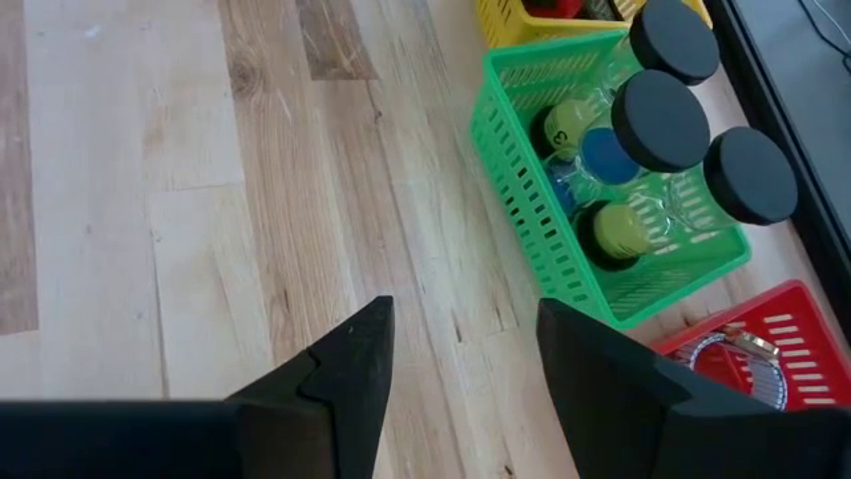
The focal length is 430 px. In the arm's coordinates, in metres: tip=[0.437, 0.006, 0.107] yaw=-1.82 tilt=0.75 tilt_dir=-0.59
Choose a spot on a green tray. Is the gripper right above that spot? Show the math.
Green tray: pixel (533, 72)
Where the gripper would land: (375, 354)
Offset right in the image ≈ 0.076 m
Offset up in the image ≈ 0.154 m
Image right, in the arm's axes = (cos(yaw), sin(yaw)) = (cos(-1.82), sin(-1.82)) = (-0.247, -0.969)
Image up, in the arm's axes = (-sin(yaw), cos(yaw)) = (0.969, -0.247)
Move = offset right * image right + offset up * image up = 0.076 * (-0.247, -0.969) + 0.154 * (0.969, -0.247) = (0.130, -0.112) m
Goal = tip + move = (0.437, 0.006) + (0.130, -0.112) = (0.567, -0.106) m
Distance to move = sqrt(0.130^2 + (-0.112)^2) = 0.172 m
Lined up (within 0.02 m)? 0.172 >= 0.02, so no
